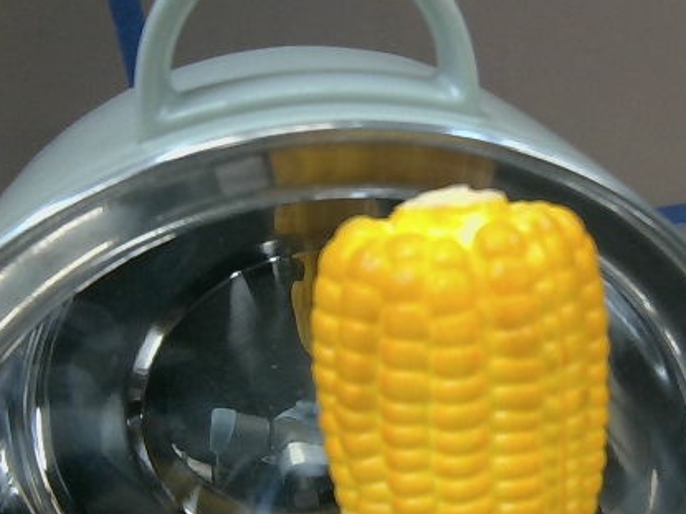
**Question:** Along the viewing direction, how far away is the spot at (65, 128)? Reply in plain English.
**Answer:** 275mm, roughly.

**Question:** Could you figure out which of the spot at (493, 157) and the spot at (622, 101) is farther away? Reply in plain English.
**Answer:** The spot at (622, 101) is further.

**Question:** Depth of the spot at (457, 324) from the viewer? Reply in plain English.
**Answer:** It's roughly 108mm from the lens.

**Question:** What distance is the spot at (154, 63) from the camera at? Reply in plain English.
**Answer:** The depth is 164mm.

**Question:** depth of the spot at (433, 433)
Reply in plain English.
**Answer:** Roughly 112mm from the viewpoint.

